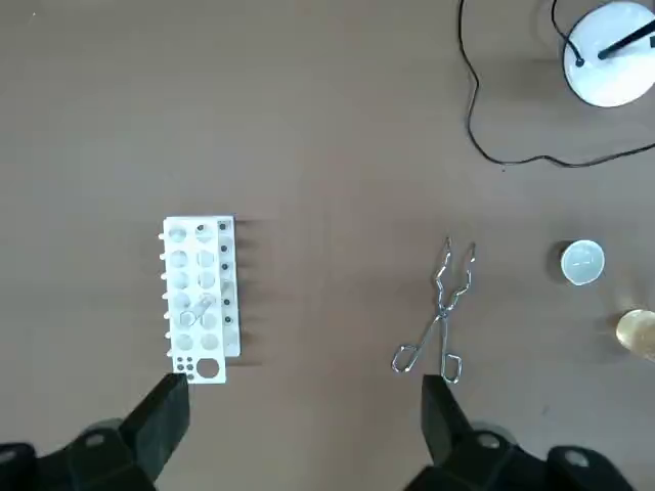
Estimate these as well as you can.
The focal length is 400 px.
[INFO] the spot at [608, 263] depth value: 61.3 cm
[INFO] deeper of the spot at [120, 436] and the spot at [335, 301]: the spot at [335, 301]
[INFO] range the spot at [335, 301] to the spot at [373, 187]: 18.3 cm
